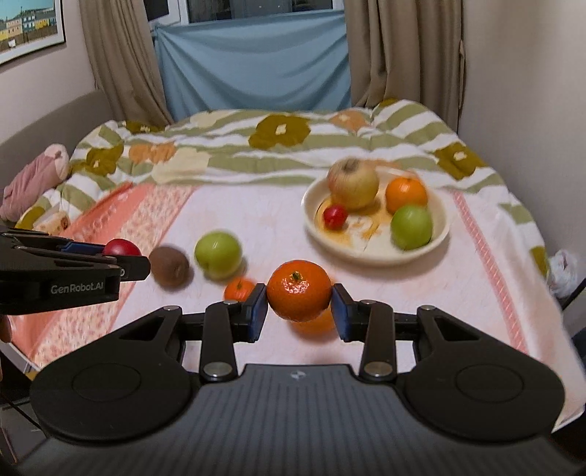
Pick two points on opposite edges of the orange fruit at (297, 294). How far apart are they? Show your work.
Physical size ≈ 3.1 cm
Opposite edges: (293, 321), (304, 260)
Size in pixels = √((304 - 293)² + (321 - 260)²) = 62 px
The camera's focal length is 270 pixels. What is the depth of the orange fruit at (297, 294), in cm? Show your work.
Depth = focal length · physical size / size in pixels = 270 · 3.1 / 62 = 13.5 cm
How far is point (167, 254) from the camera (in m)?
0.30
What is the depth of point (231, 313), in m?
0.10
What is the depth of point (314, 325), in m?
0.23
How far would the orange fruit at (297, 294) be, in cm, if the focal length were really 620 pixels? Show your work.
Depth = focal length · physical size / size in pixels = 620 · 3.1 / 62 = 31.0 cm
